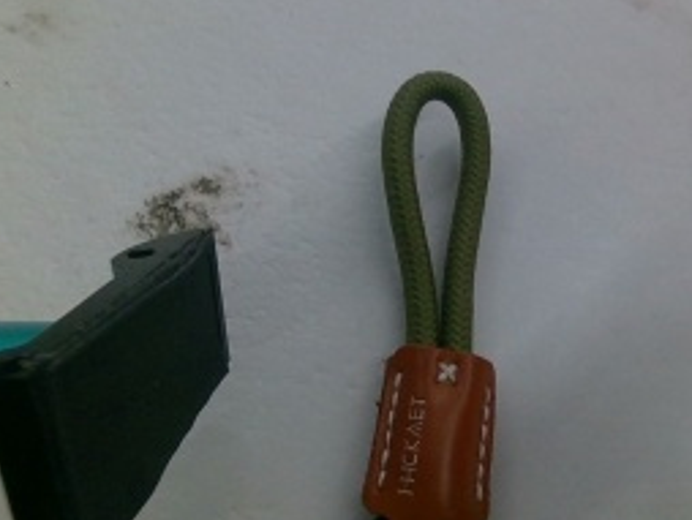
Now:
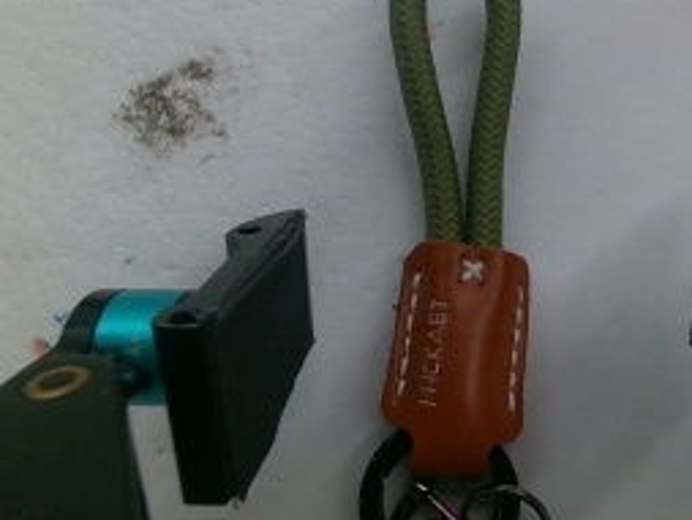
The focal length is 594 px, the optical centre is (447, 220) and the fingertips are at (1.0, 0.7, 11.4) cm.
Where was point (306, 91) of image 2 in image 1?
[303, 208]
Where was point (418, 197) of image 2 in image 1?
[400, 305]
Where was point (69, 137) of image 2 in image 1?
[85, 240]
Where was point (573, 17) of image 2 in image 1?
[534, 157]
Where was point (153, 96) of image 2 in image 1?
[166, 207]
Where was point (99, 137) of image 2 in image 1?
[113, 241]
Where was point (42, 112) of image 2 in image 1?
[61, 217]
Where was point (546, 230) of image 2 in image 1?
[510, 337]
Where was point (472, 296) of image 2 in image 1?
[446, 394]
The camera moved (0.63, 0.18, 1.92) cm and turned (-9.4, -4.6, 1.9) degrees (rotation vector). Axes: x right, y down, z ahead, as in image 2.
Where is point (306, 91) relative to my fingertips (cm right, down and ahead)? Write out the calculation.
In image 1: (303, 208)
Lens distortion: small
With the camera's turn undone = (303, 208) rotated by (9.4, 4.6, -1.9) degrees = (349, 114)
Disparity in x = 349 − 306 = 43 px
Pixels from centre = 349 − 447 = -98 px
Depth = (focal length × move right − pixels from centre × move ahead) ÷ disparity = (594 × 0.63 − (-98) × 1.92) ÷ 43 = (374.22 − (-188.16)) ÷ 43 = 562.38 ÷ 43 = 13.1 cm
Right of the camera = (x − centre x) × depth ÷ focal length = (306 − 447) × 13.1 ÷ 594 = -3.1 cm
Down from the camera = (y − centre y) × depth ÷ focal length = (91 − 220) × 13.1 ÷ 594 = -2.8 cm
From the fingertips = (right, down, depth) − fingertips = (-3.1, -2.8, 13.1) − (1.0, 0.7, 11.4) = (-4.1, -3.5, 1.7) cm
Is that point where the fingertips would close? no
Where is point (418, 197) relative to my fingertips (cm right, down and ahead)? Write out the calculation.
In image 1: (400, 305)
Lens distortion: small
With the camera's turn undone = (400, 305) rotated by (9.4, 4.6, -1.9) degrees = (449, 208)
Disparity in x = 449 − 418 = 31 px
Pixels from centre = 449 − 447 = 2 px
Depth = (focal length × move right − pixels from centre × move ahead) ÷ disparity = (594 × 0.63 − 2 × 1.92) ÷ 31 = (374.22 − 3.84) ÷ 31 = 370.38 ÷ 31 = 11.9 cm
Right of the camera = (x − centre x) × depth ÷ focal length = (418 − 447) × 11.9 ÷ 594 = -0.6 cm
Down from the camera = (y − centre y) × depth ÷ focal length = (197 − 220) × 11.9 ÷ 594 = -0.5 cm
From the fingertips = (right, down, depth) − fingertips = (-0.6, -0.5, 11.9) − (1.0, 0.7, 11.4) = (-1.6, -1.2, 0.5) cm
Is that point where the fingertips would close? maybe
